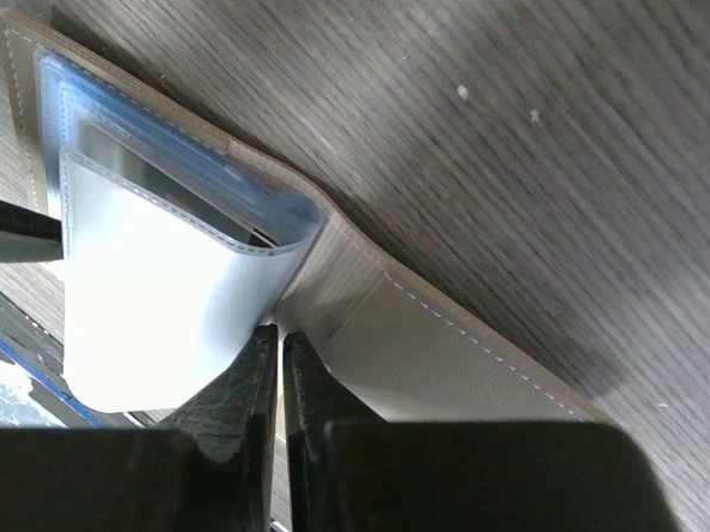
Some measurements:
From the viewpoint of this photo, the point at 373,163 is 103mm away.
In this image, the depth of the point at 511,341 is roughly 120mm.
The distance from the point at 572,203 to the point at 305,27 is 55mm.
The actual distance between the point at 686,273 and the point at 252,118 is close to 84mm.
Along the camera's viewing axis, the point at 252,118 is 106mm out.
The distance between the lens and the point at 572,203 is 93mm.
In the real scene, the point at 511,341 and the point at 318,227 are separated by 50mm, point to point.
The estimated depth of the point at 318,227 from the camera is 116mm.
